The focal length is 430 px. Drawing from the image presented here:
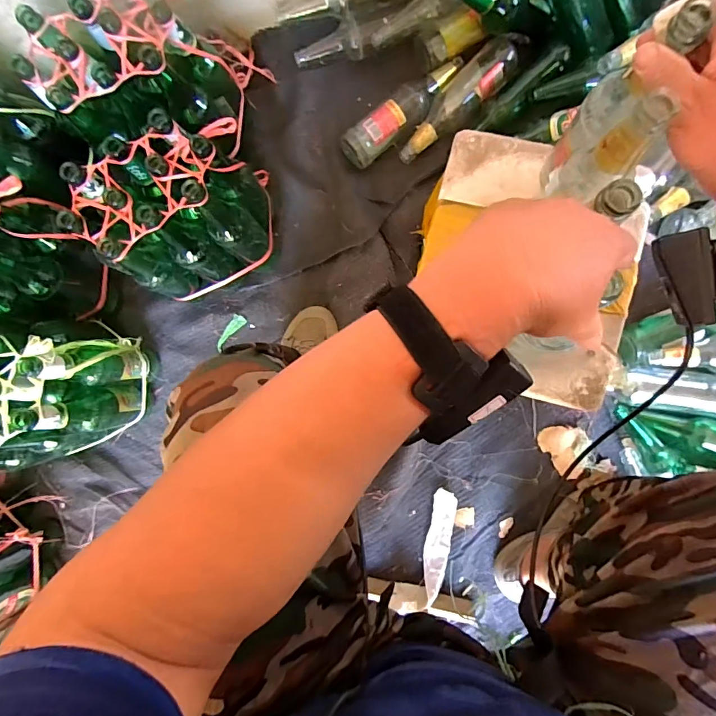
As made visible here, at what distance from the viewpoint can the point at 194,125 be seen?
2.183 feet

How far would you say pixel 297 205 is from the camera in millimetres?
822

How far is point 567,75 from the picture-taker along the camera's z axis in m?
0.75

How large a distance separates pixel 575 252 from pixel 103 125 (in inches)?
28.70

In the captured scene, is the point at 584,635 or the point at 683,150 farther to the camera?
the point at 584,635

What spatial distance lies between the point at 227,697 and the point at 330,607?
0.09 m

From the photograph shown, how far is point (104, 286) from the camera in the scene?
0.77 meters

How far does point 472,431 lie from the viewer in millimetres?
774

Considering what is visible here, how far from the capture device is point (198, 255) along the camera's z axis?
2.170ft

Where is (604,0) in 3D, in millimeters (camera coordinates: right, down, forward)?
(409, -594, 710)

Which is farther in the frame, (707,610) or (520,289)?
(707,610)

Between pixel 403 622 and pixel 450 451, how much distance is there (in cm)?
40.4

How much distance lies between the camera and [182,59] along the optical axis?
2.097 feet

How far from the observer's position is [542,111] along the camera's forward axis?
74.7 cm

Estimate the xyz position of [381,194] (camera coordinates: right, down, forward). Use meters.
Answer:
(0.044, -0.301, 0.786)

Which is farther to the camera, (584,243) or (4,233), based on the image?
(4,233)

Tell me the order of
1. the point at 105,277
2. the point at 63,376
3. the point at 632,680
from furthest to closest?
the point at 105,277 → the point at 63,376 → the point at 632,680

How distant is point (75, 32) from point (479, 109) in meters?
0.66

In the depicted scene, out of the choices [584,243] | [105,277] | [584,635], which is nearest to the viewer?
[584,243]

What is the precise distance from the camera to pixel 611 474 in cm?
74.6

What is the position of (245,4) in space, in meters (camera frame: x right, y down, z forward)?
(-0.195, -0.616, 0.744)

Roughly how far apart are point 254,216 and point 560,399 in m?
0.56

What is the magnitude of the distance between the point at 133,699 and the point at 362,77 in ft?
3.10
